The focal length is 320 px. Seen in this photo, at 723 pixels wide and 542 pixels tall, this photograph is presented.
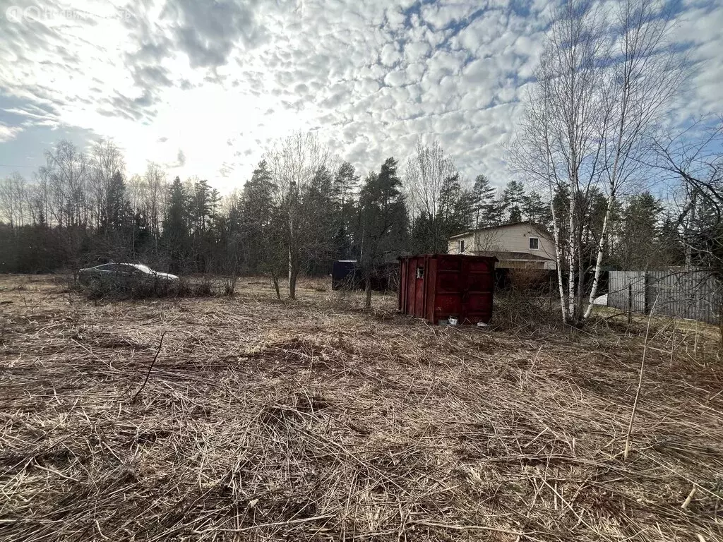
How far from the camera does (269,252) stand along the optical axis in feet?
52.0

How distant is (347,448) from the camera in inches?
104

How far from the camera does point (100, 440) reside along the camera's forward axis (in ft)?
8.53

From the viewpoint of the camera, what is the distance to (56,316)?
7859 mm

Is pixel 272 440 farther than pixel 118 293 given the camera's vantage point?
No

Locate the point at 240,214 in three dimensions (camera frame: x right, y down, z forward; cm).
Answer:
(-683, -321, 1825)

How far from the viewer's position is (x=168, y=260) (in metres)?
14.0

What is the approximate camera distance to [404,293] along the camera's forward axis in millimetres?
10852

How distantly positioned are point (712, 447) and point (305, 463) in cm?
354

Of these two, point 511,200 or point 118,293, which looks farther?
point 511,200

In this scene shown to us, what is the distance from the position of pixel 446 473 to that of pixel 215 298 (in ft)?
42.9

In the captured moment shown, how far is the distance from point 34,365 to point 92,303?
783 centimetres

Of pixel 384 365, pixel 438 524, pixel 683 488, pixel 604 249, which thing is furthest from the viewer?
pixel 604 249

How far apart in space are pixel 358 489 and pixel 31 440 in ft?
8.64

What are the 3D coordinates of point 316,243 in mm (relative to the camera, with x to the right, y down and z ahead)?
(-2158, -1308, 15570)

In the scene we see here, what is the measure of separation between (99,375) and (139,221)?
31.9 m

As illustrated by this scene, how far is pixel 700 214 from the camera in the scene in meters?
4.92

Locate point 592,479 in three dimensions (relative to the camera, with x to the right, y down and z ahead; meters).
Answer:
(1.64, 1.48, 2.30)

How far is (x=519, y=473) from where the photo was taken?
2.37 m

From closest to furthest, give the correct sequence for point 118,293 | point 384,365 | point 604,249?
point 384,365
point 604,249
point 118,293

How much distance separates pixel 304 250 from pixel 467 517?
563 inches

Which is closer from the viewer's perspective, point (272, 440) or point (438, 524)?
point (438, 524)

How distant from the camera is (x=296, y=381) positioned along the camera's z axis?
4141 millimetres
